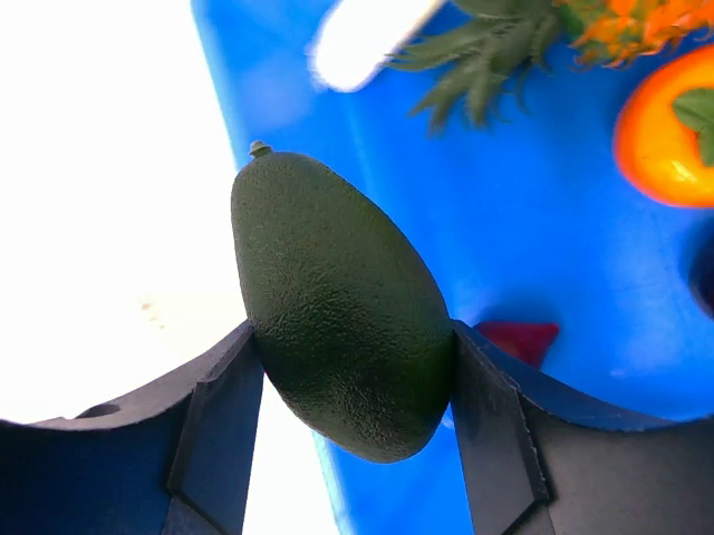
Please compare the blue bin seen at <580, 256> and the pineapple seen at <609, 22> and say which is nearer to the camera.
pineapple
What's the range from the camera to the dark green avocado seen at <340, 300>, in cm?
11.1
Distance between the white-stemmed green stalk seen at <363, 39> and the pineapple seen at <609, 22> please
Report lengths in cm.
14.2
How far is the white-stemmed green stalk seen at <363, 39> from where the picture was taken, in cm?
27.9
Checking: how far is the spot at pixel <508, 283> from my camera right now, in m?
0.310
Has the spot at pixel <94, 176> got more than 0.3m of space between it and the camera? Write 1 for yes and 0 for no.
1
